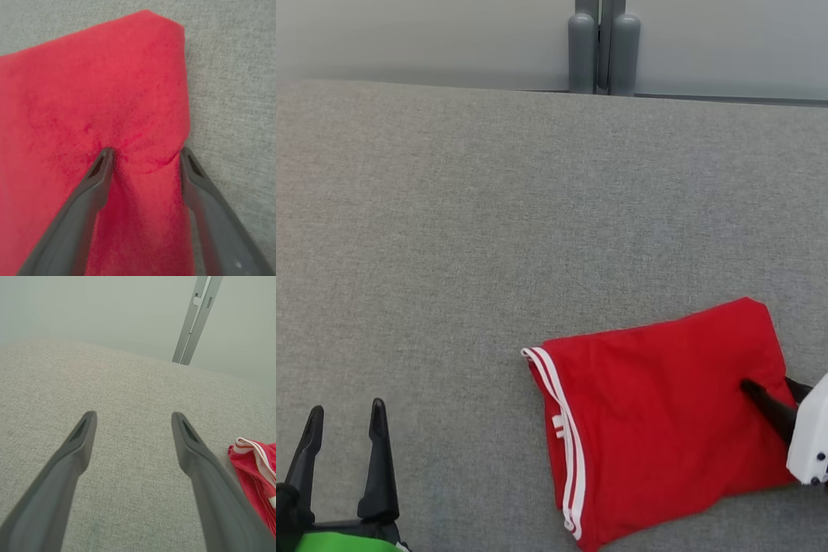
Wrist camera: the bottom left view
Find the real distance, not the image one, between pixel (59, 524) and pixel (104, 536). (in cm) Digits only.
11.4

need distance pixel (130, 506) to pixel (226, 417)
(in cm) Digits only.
20.7

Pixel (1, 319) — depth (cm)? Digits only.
75.1

